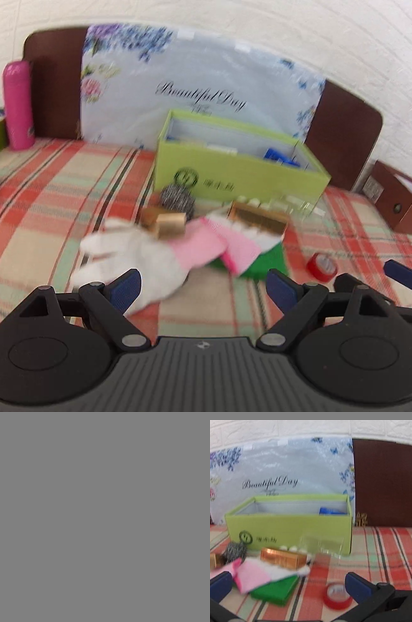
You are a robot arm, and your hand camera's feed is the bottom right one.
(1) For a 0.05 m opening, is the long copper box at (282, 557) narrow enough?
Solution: Yes.
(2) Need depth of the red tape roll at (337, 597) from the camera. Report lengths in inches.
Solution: 9.4
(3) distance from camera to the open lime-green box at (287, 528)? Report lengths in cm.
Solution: 35.5
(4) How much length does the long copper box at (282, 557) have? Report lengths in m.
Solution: 0.089
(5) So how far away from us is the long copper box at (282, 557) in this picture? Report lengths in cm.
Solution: 30.6
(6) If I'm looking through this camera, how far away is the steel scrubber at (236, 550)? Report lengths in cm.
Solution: 35.3
